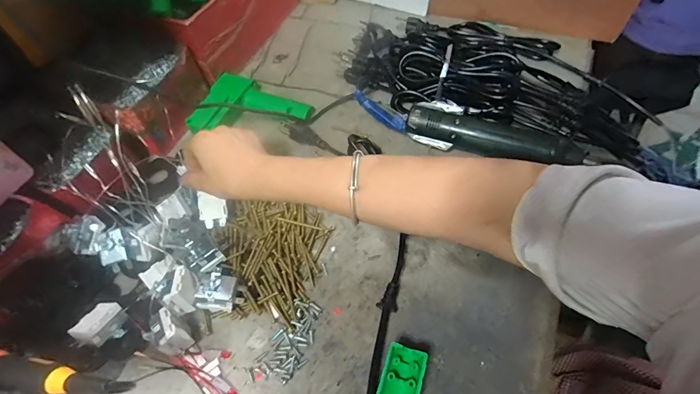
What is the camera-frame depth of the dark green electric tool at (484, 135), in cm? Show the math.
Opposite edges: (405, 121), (584, 159)
Actual size across the line of sight ≈ 22.1 cm
Size in pixels = √((584 − 405)² + (159 − 121)²) = 183 px
Focal length ≈ 370 px
Depth = focal length × actual size / size in pixels = 370 × 22.1 / 183 = 44.7 cm
